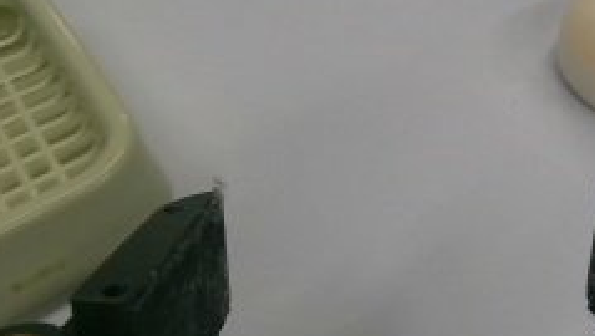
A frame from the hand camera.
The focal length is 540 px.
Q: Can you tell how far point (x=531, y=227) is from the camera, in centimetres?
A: about 16.4 centimetres
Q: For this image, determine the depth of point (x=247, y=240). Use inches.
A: about 6.6 inches
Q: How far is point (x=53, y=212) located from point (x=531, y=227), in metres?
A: about 0.137 metres
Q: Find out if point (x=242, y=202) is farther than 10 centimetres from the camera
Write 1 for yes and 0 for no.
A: 1
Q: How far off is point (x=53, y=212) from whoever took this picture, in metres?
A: about 0.142 metres
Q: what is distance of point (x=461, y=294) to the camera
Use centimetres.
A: about 15.2 centimetres
